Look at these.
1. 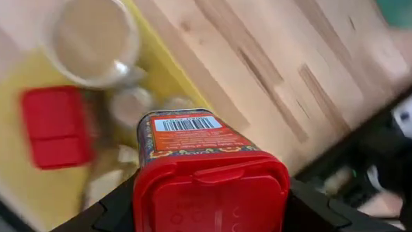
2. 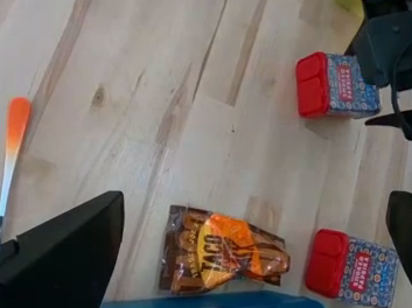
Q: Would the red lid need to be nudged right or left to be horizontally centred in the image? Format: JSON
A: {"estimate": "left"}
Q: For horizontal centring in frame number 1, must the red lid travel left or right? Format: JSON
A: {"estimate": "right"}
